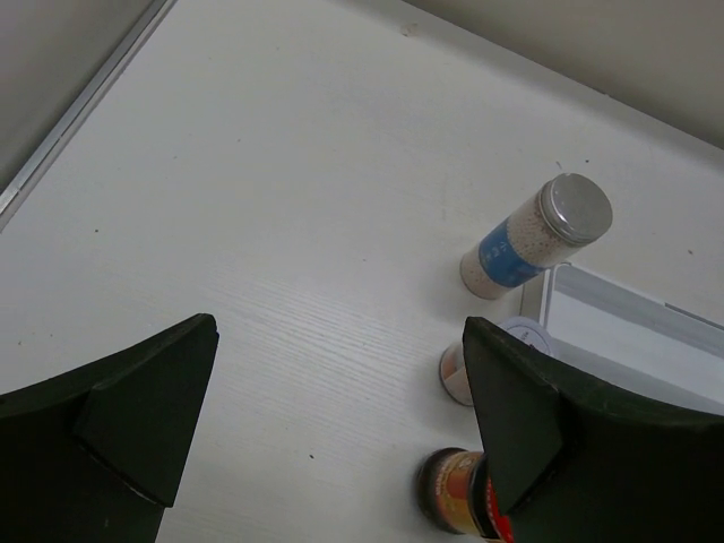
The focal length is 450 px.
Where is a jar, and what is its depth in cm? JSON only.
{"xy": [456, 373], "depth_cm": 38.9}
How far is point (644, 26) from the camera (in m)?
0.566
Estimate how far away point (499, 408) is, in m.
0.112
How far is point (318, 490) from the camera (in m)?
0.359
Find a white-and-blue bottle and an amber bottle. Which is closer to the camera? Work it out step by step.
White-and-blue bottle: pixel (532, 240), depth ≈ 36.2 cm
Amber bottle: pixel (453, 489), depth ≈ 31.2 cm
Compare the depths: 31.2 < 36.2
Closer to the camera: amber bottle
